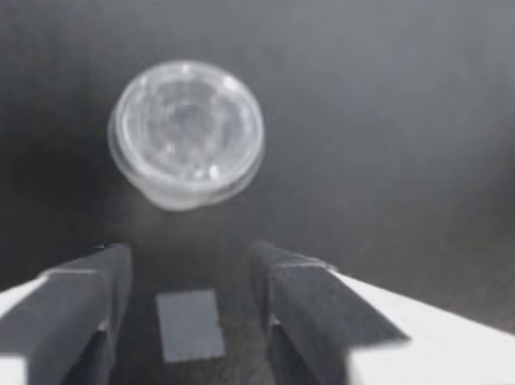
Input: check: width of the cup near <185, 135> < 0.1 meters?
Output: Yes
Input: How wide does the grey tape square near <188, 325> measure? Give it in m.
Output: 0.018 meters
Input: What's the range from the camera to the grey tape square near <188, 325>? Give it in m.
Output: 0.209 meters
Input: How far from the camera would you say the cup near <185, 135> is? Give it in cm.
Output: 22.3 centimeters
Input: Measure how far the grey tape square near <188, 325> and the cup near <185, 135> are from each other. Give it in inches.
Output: 2.4 inches
